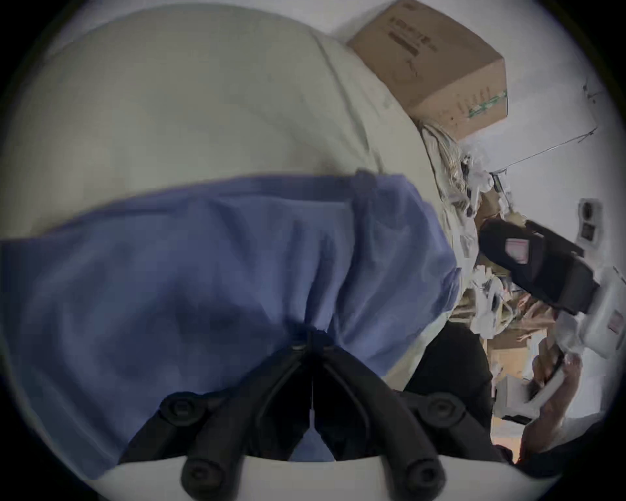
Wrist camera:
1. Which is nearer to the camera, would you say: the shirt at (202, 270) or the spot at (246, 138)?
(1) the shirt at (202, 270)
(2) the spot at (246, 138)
1
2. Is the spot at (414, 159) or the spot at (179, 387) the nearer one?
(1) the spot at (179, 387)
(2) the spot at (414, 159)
1
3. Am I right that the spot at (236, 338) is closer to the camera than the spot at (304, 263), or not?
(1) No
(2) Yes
2
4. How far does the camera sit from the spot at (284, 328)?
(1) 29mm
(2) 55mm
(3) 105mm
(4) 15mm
3
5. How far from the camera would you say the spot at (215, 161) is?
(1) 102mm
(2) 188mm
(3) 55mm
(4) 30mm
1
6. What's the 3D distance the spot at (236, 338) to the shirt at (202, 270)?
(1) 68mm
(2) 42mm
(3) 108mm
2
